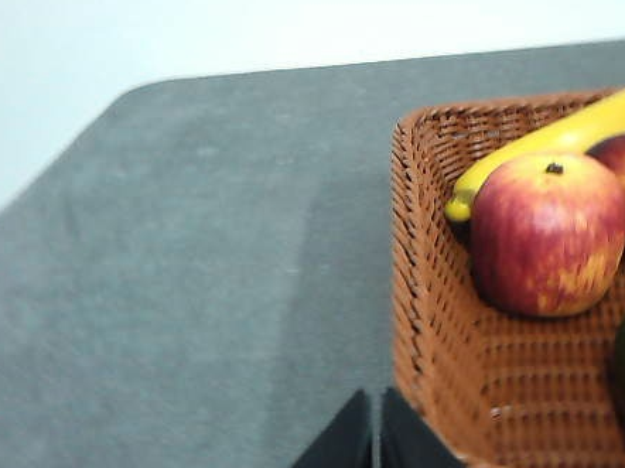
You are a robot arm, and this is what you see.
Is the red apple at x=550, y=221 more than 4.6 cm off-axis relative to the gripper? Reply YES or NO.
YES
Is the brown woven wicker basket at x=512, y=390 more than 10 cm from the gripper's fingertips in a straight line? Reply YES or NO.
YES
